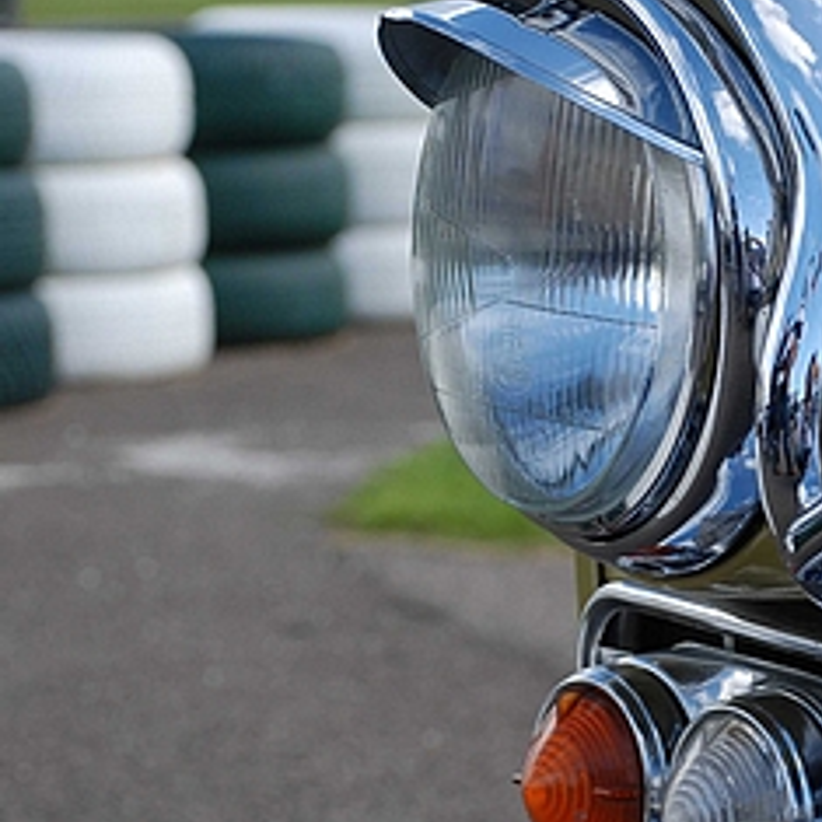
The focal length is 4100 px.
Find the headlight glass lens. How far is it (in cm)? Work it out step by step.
Position in the image: (561, 295)
Endpoints: (519, 75), (596, 533)
Size in the image = √((596 − 519)² + (533 − 75)²) = 464 px
Physical size ≈ 15.5 cm
Distance = focal length × physical size ÷ size in the image = 4100 × 15.5 ÷ 464 = 137.0 cm
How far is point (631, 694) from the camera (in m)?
1.51
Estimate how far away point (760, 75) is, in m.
1.31
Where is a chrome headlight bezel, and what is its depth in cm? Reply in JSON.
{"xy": [722, 281], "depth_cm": 131.2}
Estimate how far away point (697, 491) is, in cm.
135.3
